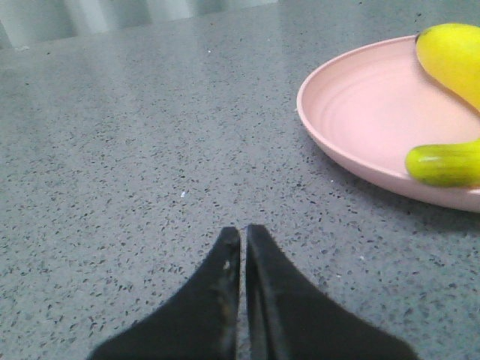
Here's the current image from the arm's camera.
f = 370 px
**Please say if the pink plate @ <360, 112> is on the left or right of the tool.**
Hmm, right.

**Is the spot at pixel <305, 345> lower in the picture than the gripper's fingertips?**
Yes.

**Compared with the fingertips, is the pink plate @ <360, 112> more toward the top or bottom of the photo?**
The pink plate @ <360, 112> is closer to the top edge than the fingertips.

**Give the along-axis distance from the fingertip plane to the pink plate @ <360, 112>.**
About 16.5cm along the axis.

